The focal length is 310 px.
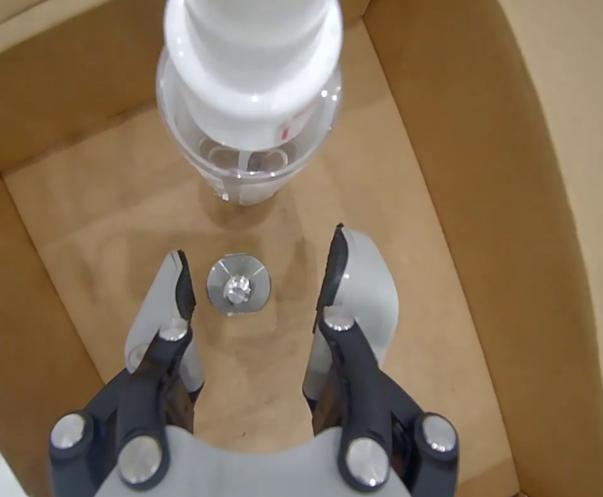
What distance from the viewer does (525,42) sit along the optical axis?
104mm

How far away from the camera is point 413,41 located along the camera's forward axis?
0.450 feet

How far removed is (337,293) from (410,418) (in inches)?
1.62

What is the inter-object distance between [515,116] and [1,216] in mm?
223

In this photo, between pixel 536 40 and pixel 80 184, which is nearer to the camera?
pixel 536 40

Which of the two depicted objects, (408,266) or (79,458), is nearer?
(79,458)

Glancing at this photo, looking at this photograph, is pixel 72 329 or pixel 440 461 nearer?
pixel 440 461

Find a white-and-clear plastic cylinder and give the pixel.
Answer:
[251,87]

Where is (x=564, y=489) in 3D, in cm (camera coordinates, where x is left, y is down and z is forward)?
(-14.8, 13.4, 16.4)

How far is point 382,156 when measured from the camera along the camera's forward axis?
0.548ft

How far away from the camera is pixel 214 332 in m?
0.159

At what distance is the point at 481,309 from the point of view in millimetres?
174

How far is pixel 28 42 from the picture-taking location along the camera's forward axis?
0.080 metres

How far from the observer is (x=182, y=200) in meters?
0.151

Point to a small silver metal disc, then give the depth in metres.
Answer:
(238, 289), 0.153 metres

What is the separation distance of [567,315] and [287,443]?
152mm

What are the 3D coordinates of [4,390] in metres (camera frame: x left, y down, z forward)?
(0.110, 0.053, 0.095)

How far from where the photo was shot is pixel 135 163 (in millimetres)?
145

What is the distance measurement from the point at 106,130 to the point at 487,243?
0.645 feet

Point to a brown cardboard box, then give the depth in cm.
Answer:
(506, 182), 13.0 cm
